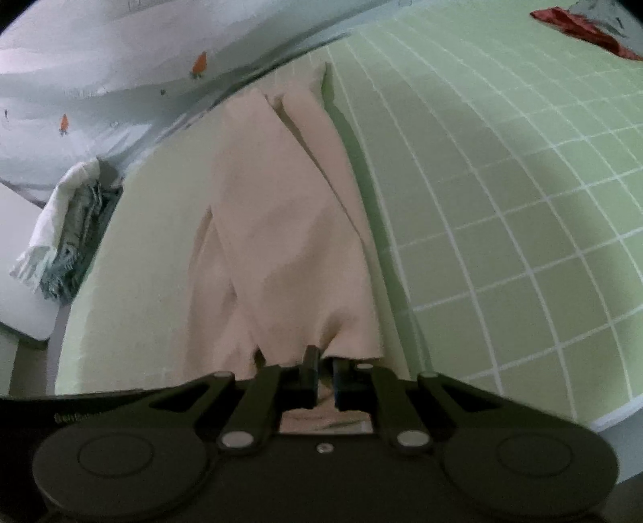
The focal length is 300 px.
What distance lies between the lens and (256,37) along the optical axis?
1.432 ft

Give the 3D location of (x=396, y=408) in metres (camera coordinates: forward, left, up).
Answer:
(0.067, -0.016, -0.032)

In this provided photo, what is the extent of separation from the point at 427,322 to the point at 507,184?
116 millimetres

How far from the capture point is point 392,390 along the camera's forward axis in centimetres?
7.7

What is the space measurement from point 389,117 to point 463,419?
0.280 metres

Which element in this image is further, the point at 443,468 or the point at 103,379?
the point at 103,379

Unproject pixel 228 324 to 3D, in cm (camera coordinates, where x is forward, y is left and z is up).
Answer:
(20.9, 7.4, -3.5)

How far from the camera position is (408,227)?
0.197 meters

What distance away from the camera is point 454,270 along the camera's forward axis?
0.171 metres

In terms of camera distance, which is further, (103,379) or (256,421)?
(103,379)

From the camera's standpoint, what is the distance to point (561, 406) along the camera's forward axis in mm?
110

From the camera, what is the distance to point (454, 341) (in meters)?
0.153

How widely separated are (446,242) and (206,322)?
0.189 metres

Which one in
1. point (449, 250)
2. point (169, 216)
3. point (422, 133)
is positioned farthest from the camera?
point (169, 216)

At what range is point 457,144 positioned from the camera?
0.211 meters

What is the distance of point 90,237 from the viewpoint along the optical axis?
20.65 inches

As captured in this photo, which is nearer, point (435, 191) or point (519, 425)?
point (519, 425)

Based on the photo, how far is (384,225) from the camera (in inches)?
8.16

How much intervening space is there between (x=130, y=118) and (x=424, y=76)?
678 millimetres

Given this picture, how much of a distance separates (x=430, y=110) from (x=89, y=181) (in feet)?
2.556

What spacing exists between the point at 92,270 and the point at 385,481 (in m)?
0.686

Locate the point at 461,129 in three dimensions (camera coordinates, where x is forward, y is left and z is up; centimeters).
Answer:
(21.7, -11.4, 12.7)

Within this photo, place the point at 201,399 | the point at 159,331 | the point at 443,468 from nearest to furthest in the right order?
1. the point at 443,468
2. the point at 201,399
3. the point at 159,331
